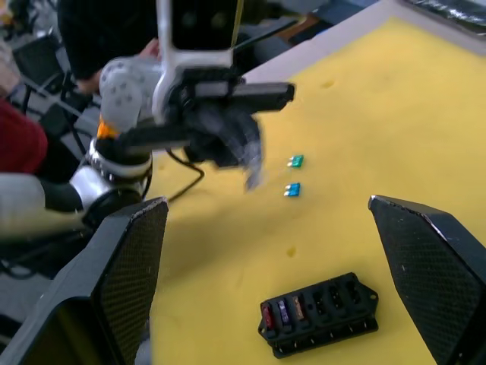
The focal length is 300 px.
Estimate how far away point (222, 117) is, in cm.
17.8
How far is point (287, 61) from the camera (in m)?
0.581
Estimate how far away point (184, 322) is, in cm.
32.4
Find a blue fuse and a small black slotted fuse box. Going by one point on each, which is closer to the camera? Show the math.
Blue fuse: pixel (292, 190), depth ≈ 36.4 cm
Small black slotted fuse box: pixel (328, 312), depth ≈ 24.4 cm
Depths: 24.4 < 36.4
Closer to the camera: small black slotted fuse box
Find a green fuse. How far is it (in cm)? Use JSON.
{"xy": [296, 161], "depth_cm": 39.1}
